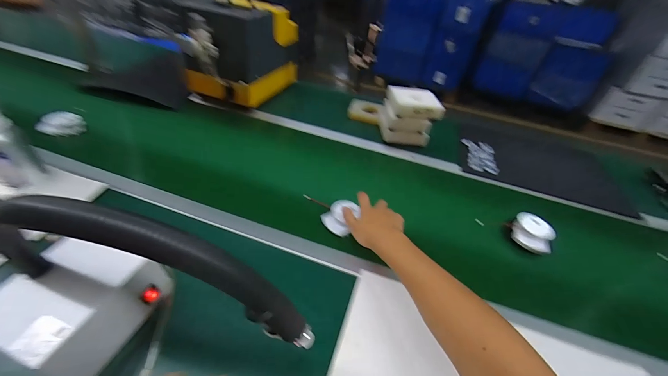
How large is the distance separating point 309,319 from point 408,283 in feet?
0.631

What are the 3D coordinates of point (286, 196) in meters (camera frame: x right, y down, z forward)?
(-0.169, 0.032, 1.005)

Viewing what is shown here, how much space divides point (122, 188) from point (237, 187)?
35.3cm

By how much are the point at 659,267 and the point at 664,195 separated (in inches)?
12.51

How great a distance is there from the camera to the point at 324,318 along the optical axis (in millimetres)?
491

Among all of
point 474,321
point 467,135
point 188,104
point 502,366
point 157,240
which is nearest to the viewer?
point 157,240

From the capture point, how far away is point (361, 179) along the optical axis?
999 millimetres

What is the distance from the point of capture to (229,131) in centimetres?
94.1

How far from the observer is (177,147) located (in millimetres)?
857

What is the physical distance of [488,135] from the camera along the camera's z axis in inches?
47.51

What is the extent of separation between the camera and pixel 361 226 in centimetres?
52.1

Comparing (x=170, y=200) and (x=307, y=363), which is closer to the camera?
(x=307, y=363)

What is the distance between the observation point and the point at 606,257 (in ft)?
2.539

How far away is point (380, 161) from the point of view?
96.4cm

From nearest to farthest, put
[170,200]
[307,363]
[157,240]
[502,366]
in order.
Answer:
[157,240], [502,366], [307,363], [170,200]

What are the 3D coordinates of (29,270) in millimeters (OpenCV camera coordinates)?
(-390, 105, 360)

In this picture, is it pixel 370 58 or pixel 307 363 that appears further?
pixel 370 58

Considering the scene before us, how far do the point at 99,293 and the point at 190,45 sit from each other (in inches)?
27.91

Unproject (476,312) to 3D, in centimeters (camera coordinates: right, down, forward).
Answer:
(16.2, 14.2, 31.9)

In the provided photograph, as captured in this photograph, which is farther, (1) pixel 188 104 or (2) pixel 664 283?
(1) pixel 188 104

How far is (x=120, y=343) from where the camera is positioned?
0.398 meters

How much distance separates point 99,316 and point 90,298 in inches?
1.00

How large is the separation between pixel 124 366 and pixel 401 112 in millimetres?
816
